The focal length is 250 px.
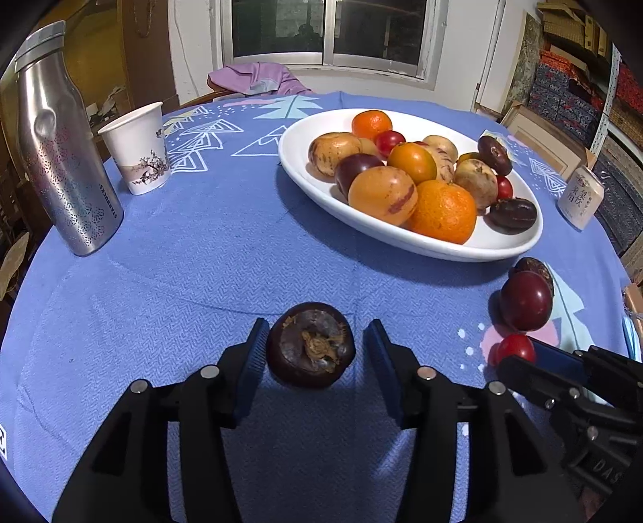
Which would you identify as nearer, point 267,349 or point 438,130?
point 267,349

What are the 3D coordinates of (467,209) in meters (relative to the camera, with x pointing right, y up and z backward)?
(0.090, 0.033, -0.126)

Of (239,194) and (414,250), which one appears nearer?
(414,250)

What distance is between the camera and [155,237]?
166mm

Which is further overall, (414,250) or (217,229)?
(217,229)

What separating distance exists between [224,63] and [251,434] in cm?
151.7

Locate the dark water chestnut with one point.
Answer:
[310, 345]

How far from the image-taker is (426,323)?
131 millimetres

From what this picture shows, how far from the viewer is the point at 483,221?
178 millimetres

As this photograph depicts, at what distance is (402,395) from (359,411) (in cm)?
4.3

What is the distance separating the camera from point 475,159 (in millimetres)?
175

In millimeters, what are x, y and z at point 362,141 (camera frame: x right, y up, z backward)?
(41, 114, -206)

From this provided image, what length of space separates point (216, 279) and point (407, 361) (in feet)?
0.387

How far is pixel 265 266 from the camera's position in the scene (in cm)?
15.2

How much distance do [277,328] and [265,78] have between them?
1.010m

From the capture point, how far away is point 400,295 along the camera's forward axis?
0.466 feet

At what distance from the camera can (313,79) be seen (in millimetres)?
1005

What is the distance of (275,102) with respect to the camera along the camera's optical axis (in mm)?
366
